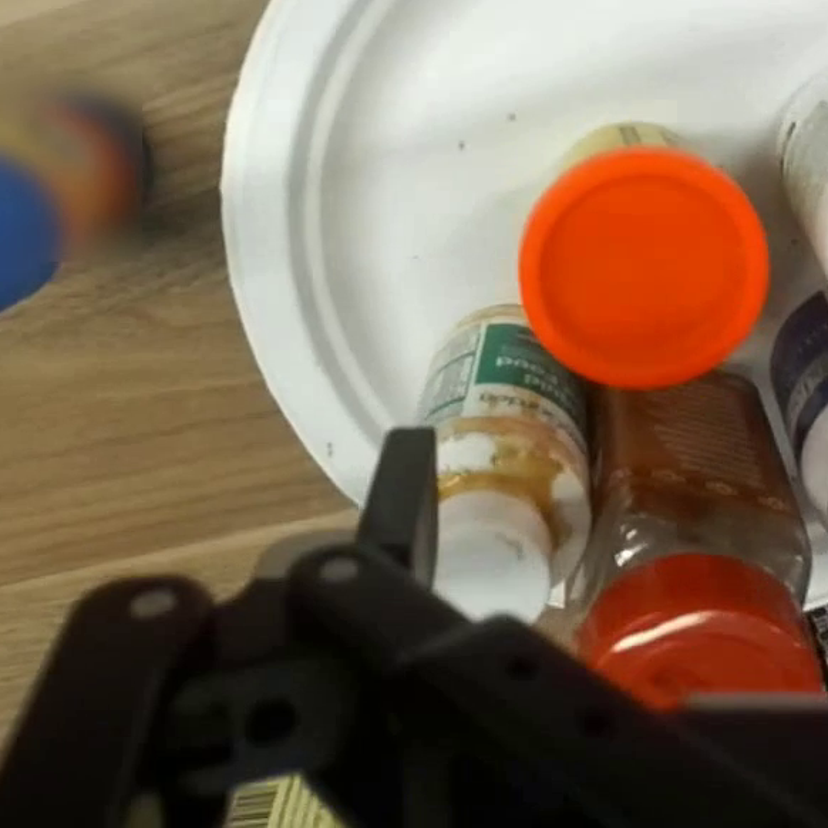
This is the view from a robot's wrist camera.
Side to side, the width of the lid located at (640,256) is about 5cm.
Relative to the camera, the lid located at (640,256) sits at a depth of 21cm.
